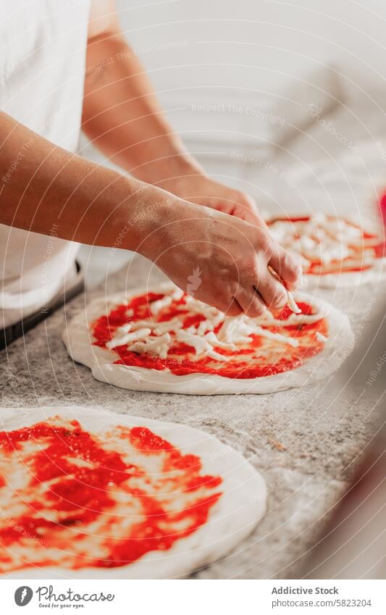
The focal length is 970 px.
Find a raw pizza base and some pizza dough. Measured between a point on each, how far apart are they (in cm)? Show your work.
Raw pizza base: pixel (201, 382), depth ≈ 98.2 cm
Pizza dough: pixel (202, 343), depth ≈ 103.8 cm
Gap in the image plane ≈ 3.7 cm
Depth gap = 103.8 - 98.2 = 5.6 cm
Total distance = √(gap in the image plane² + depth gap²) = √(3.7² + 5.6²) = 6.7 cm
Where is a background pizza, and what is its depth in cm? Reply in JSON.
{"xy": [331, 248], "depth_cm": 130.3}
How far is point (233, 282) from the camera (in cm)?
90.3
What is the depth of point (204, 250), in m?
0.890
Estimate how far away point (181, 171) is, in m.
1.116
